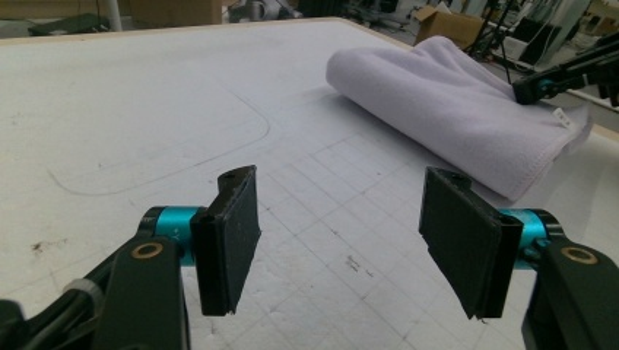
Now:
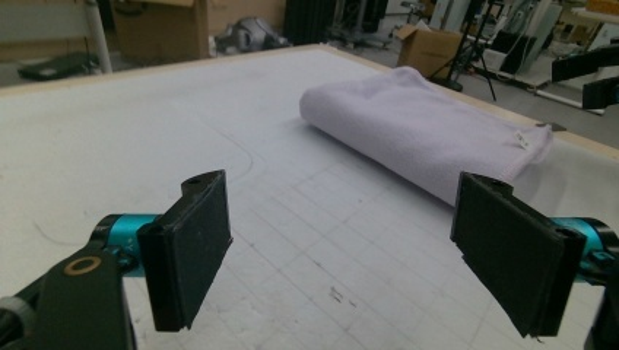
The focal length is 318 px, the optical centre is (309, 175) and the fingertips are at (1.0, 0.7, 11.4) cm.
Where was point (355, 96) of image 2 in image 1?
[388, 63]
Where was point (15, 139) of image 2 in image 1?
[28, 87]
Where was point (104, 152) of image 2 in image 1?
[118, 107]
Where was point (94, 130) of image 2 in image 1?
[107, 84]
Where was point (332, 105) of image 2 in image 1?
[365, 67]
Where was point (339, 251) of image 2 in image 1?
[357, 221]
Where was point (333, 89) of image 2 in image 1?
[365, 53]
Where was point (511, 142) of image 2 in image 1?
[550, 121]
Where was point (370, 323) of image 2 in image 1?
[386, 293]
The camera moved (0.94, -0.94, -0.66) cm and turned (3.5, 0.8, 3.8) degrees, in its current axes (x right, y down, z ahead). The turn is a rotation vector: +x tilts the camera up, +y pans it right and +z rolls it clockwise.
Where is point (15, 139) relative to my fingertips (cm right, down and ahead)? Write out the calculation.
In image 1: (28, 87)
Lens distortion: small
Without the rotation = (28, 87) rotated by (-3.5, -0.8, -3.8) degrees = (19, 125)
Parallax in y = 125 - 139 = -14 px
Pixels from centre = 125 - 175 = -50 px
Depth = (focal length · move down - pixels from centre · move ahead) / parallax = (318 · (-0.94) - (-50) · (-0.66)) / (-14) = (-298.92 - 33) / (-14) = -331.92 / (-14) = 23.7 cm
Right of the camera ≈ -22.2 cm
Down from the camera ≈ -2.7 cm
From the fingertips = (right, down, depth) - fingertips = (-22.2, -2.7, 23.7) - (1.0, 0.7, 11.4) = (-23.2, -3.4, 12.3) cm
Would closing now pinch that exact spot? no
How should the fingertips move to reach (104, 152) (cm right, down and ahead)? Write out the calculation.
In image 1: (118, 107)
Lens distortion: small
Without the rotation = (118, 107) rotated by (-3.5, -0.8, -3.8) degrees = (110, 139)
Parallax in y = 139 - 152 = -13 px
Pixels from centre = 139 - 175 = -36 px
Depth = (focal length · move down - pixels from centre · move ahead) / parallax = (318 · (-0.94) - (-36) · (-0.66)) / (-13) = (-298.92 - 23.76) / (-13) = -322.68 / (-13) = 24.8 cm
Right of the camera ≈ -16.2 cm
Down from the camera ≈ -1.8 cm
From the fingertips = (right, down, depth) - fingertips = (-16.2, -1.8, 24.8) - (1.0, 0.7, 11.4) = (-17.2, -2.5, 13.4) cm
Would closing now pinch that exact spot? no
